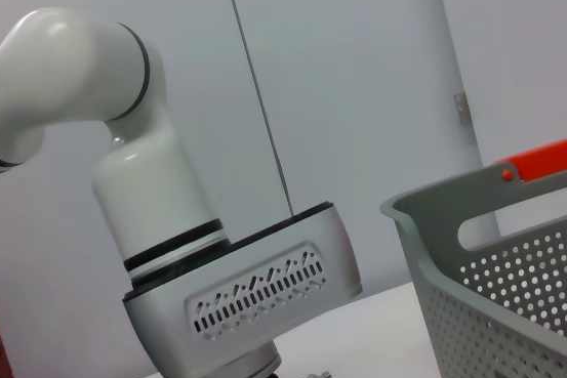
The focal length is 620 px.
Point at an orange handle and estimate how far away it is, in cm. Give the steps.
Location: (544, 161)
Opposite edges: (533, 150), (542, 176)
Size in the image = √((542 - 533)² + (176 - 150)²) = 28 px
True size ≈ 2.3 cm
Distance from the camera = focal length × true size / size in the image = 620 × 2.3 / 28 = 50.9 cm
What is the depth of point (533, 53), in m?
0.705
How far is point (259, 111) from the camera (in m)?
0.809
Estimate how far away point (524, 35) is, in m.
0.709
